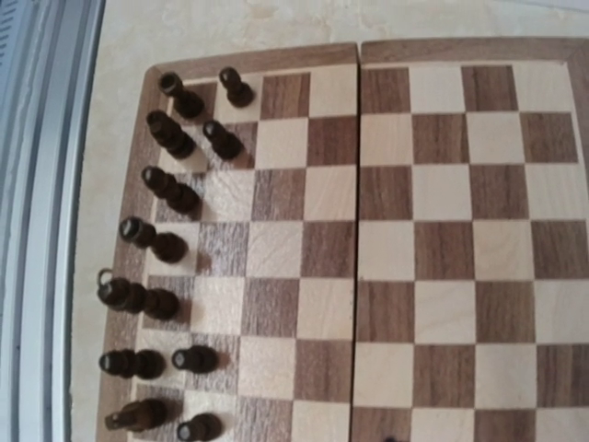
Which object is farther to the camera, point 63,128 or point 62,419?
point 63,128

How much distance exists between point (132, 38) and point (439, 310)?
0.30 m

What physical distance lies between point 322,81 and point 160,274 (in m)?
0.15

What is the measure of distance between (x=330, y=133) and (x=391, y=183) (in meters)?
0.04

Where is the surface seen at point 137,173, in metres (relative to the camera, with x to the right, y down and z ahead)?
(-0.095, -0.030, 0.284)

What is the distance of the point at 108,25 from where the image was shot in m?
0.36

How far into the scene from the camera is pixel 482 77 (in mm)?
248

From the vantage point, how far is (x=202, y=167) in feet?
0.90

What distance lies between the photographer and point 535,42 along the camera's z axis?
247mm

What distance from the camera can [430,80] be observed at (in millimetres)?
255

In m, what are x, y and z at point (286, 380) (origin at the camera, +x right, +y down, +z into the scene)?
(-0.002, 0.080, 0.228)

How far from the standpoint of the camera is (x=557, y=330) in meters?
0.20

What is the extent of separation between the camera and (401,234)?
235 millimetres

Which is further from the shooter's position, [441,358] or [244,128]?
[244,128]

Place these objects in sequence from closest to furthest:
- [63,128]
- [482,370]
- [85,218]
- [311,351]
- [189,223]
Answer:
[482,370] → [311,351] → [189,223] → [85,218] → [63,128]

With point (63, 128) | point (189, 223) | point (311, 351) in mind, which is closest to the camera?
point (311, 351)

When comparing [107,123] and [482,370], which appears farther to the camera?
[107,123]

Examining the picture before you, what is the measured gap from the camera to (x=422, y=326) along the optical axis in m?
0.22

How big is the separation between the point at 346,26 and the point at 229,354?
8.89 inches

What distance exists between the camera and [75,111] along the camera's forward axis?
34.2 cm

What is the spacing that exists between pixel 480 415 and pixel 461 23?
0.789ft

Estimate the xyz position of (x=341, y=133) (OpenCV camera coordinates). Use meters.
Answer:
(0.029, -0.048, 0.258)

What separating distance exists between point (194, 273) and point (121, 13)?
248 millimetres
